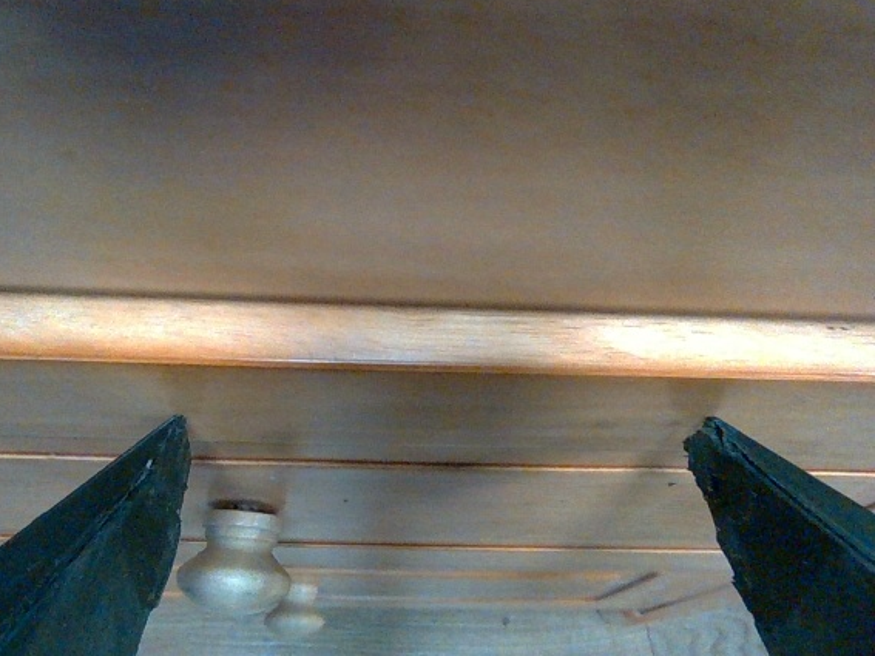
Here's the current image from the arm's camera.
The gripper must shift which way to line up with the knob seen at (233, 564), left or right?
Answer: left
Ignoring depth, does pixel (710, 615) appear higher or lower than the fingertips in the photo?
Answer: lower
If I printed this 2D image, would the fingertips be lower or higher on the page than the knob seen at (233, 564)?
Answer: higher
